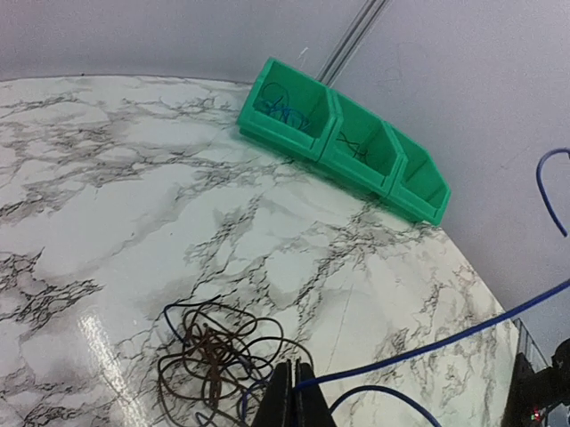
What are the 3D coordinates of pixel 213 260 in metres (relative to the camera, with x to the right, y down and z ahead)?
(-0.066, 0.035, 0.250)

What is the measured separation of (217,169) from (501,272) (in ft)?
1.88

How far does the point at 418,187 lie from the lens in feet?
1.77

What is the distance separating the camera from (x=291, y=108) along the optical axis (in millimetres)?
512

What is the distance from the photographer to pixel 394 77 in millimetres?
593

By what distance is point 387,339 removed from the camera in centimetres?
28.6

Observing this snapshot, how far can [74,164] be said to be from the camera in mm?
232

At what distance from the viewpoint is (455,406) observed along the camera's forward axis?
0.860ft

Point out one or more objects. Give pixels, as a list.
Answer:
- taut blue cable [449, 339]

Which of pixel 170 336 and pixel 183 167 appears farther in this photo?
pixel 183 167

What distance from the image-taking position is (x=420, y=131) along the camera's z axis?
585mm

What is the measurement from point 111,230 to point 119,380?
0.390 ft

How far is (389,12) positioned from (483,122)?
0.33 meters

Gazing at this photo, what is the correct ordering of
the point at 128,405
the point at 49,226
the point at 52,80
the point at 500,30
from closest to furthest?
the point at 128,405 < the point at 49,226 < the point at 52,80 < the point at 500,30

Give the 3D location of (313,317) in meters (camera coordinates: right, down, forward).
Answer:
(0.020, 0.088, 0.261)

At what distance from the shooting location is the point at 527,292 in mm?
480

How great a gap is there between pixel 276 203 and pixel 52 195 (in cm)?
23.3

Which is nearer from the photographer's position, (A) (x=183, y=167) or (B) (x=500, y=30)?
(A) (x=183, y=167)
